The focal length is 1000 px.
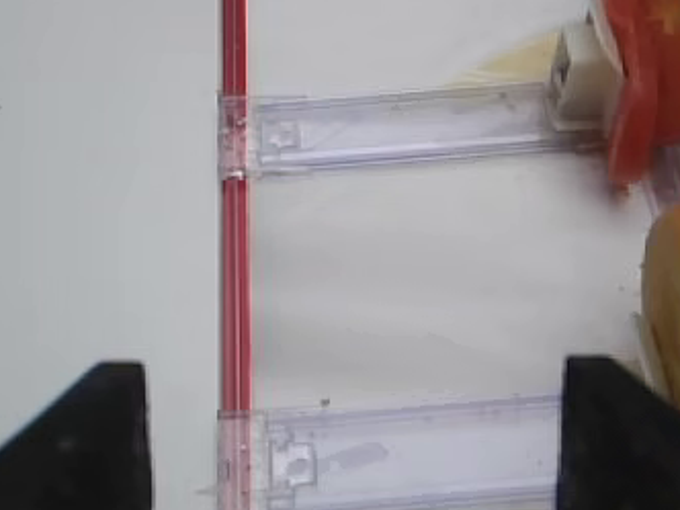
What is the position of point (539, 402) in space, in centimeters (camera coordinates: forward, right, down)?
(34.4, 6.8, 5.0)

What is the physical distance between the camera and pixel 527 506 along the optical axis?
12.90 inches

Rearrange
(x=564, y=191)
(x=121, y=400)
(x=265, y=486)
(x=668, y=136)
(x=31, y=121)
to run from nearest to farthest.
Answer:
(x=121, y=400) < (x=265, y=486) < (x=668, y=136) < (x=564, y=191) < (x=31, y=121)

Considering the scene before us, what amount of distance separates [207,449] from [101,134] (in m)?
0.144

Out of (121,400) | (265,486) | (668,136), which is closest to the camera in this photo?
(121,400)

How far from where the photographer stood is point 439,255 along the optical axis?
0.375 m

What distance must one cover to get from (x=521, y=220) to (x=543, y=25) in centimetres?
9.9

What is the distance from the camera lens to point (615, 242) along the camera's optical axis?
37.3cm

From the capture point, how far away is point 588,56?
361 millimetres

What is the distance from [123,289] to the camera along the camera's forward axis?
14.73 inches

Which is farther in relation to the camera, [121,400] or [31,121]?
[31,121]

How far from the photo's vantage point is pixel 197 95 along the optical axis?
0.418 meters

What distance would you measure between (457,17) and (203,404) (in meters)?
0.201

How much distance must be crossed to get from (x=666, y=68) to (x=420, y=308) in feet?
0.404

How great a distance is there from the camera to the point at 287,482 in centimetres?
33.5

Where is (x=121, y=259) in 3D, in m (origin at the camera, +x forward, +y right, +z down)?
(0.381, -0.082, 0.001)

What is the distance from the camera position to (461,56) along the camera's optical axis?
1.381 ft

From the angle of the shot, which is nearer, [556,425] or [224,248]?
[556,425]

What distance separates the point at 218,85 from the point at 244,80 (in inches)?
0.45

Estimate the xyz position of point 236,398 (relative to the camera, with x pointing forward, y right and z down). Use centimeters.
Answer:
(35.1, -3.6, 4.9)

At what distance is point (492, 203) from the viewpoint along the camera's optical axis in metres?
0.384

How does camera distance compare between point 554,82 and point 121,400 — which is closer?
point 121,400

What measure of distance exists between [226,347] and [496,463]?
10.2 centimetres
